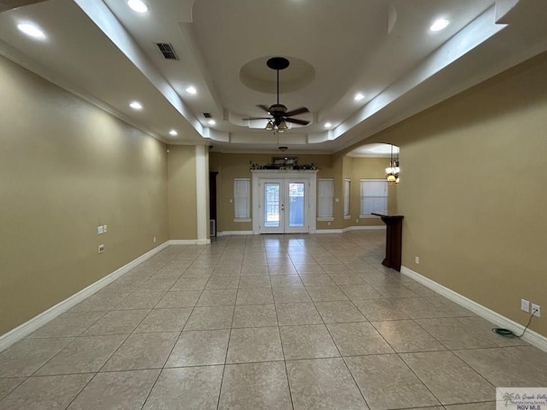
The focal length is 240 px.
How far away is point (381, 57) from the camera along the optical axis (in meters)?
2.87

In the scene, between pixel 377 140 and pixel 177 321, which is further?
pixel 377 140

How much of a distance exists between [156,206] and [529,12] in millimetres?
6545

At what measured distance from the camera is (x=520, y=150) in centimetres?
246

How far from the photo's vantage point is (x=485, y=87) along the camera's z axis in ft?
9.25

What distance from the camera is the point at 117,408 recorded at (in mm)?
1691

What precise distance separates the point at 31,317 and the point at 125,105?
3.08 m

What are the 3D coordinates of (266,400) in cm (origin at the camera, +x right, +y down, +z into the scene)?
(-5, 142, 175)

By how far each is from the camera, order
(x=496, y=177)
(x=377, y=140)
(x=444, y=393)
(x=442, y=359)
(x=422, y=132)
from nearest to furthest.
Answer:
(x=444, y=393) < (x=442, y=359) < (x=496, y=177) < (x=422, y=132) < (x=377, y=140)

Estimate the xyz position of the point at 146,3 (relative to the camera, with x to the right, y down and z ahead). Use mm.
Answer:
(-1070, -1698, 2010)

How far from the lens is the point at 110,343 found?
242 centimetres

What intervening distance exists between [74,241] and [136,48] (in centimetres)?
256

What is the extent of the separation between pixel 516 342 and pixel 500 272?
699 mm

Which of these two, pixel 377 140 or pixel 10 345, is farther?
pixel 377 140

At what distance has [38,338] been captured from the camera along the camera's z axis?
2502 millimetres

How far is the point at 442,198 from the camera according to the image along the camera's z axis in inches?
140

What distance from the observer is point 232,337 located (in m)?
2.51

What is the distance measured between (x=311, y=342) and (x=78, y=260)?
3.23 m

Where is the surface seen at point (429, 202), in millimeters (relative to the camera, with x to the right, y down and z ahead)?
(2487, -43, 3819)

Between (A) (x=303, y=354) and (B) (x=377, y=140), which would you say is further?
(B) (x=377, y=140)

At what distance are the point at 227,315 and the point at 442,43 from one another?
3.95 metres

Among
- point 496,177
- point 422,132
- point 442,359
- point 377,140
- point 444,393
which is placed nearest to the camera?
point 444,393

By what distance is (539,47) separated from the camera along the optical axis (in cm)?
221
